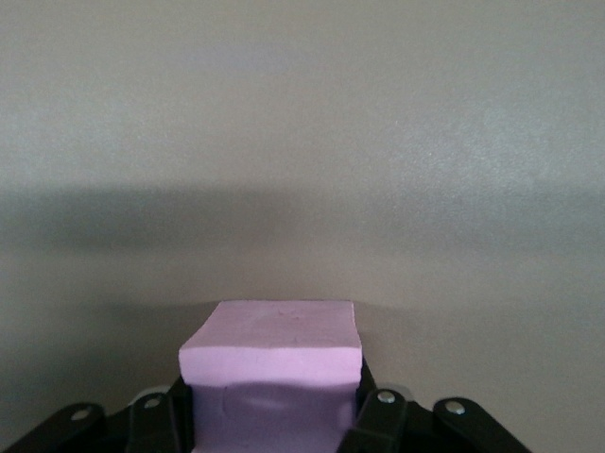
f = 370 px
the point at <195, 371>-to-point at <341, 255> depth gap ... 52 mm
range to the pink block located at <272, 364> ... 117 mm
real distance the pink block located at <272, 364> to the point at <129, 173> ... 114 mm
